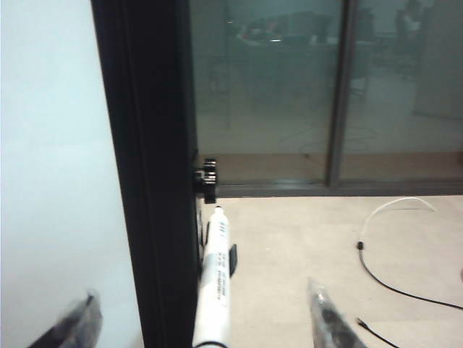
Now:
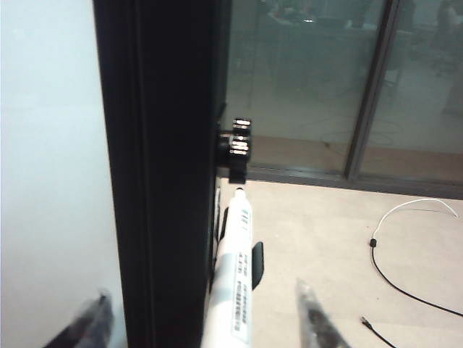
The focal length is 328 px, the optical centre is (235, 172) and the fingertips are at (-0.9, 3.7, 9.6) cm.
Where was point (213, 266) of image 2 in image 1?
[200, 264]
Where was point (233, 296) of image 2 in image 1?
[215, 280]
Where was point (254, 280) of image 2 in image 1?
[232, 270]
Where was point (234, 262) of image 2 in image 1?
[215, 258]
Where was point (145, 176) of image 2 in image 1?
[148, 203]
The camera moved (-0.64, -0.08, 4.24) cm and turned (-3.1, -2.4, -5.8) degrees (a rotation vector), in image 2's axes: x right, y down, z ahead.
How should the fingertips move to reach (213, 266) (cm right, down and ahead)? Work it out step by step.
Same point in image 1: (200, 264)
Lens distortion: small
Without the rotation = (200, 264) rotated by (3.1, 2.4, 5.8) degrees = (206, 242)
Disparity in y = 242 - 266 = -24 px
Pixels from centre = 242 - 172 = 70 px
Depth = (focal length * move down - pixels from centre * move ahead) / disparity = (328 * (-0.08) - 70 * 4.24) / (-24) = (-26.24 - 296.8) / (-24) = -323.04 / (-24) = 13.5 cm
Right of the camera = (x - centre x) * depth / focal length = (213 - 235) * 13.5 / 328 = -0.9 cm
Down from the camera = (y - centre y) * depth / focal length = (266 - 172) * 13.5 / 328 = 3.9 cm
From the fingertips = (right, down, depth) - fingertips = (-0.9, 3.9, 13.5) - (-0.9, 3.7, 9.6) = (0.0, 0.2, 3.9) cm
Between the fingers? no
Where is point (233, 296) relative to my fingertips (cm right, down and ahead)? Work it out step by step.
Same point in image 1: (215, 280)
Lens distortion: small
Without the rotation = (215, 280) rotated by (3.1, 2.4, 5.8) degrees = (219, 259)
Disparity in y = 259 - 296 = -37 px
Pixels from centre = 259 - 172 = 87 px
Depth = (focal length * move down - pixels from centre * move ahead) / disparity = (328 * (-0.08) - 87 * 4.24) / (-37) = (-26.24 - 368.88) / (-37) = -395.12 / (-37) = 10.7 cm
Right of the camera = (x - centre x) * depth / focal length = (233 - 235) * 10.7 / 328 = -0.1 cm
Down from the camera = (y - centre y) * depth / focal length = (296 - 172) * 10.7 / 328 = 4.0 cm
From the fingertips = (right, down, depth) - fingertips = (-0.1, 4.0, 10.7) - (-0.9, 3.7, 9.6) = (0.8, 0.3, 1.1) cm
Between the fingers? maybe
